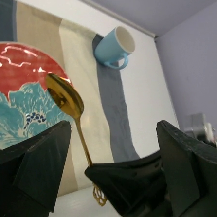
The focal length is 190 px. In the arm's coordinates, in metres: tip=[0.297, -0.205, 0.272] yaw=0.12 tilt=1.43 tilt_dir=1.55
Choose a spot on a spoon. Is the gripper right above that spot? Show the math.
Spoon: at (65, 97)
Spot straight below the gripper: (11, 164)
Error right in the picture ~ -0.005 m (as if seen from straight overhead; perspective puts the point's pixel right of the landing spot)
Error up in the picture ~ 0.054 m
Picture right, in the arm's axes = (cos(yaw), sin(yaw)) = (cos(0.12), sin(0.12)) = (0.993, 0.120)
Picture up, in the arm's axes = (-sin(yaw), cos(yaw)) = (-0.120, 0.993)
Move = error right * picture right + error up * picture up = -0.005 * (0.993, 0.120) + 0.054 * (-0.120, 0.993) = (-0.011, 0.053) m
Goal = tip + move = (0.297, -0.205) + (-0.011, 0.053) = (0.286, -0.152) m
Distance to move = sqrt((-0.011)**2 + 0.053**2) = 0.054 m
Lined up (within 0.02 m)? 0.054 >= 0.02, so no
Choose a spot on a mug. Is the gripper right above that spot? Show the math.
Mug: at (114, 46)
Spot straight below the gripper: (11, 164)
Error right in the picture ~ 0.153 m
Error up in the picture ~ 0.306 m
Picture right, in the arm's axes = (cos(yaw), sin(yaw)) = (cos(0.12), sin(0.12)) = (0.993, 0.120)
Picture up, in the arm's axes = (-sin(yaw), cos(yaw)) = (-0.120, 0.993)
Move = error right * picture right + error up * picture up = 0.153 * (0.993, 0.120) + 0.306 * (-0.120, 0.993) = (0.115, 0.322) m
Goal = tip + move = (0.297, -0.205) + (0.115, 0.322) = (0.412, 0.117) m
Distance to move = sqrt(0.115**2 + 0.322**2) = 0.342 m
Lined up (within 0.02 m)? 0.342 >= 0.02, so no
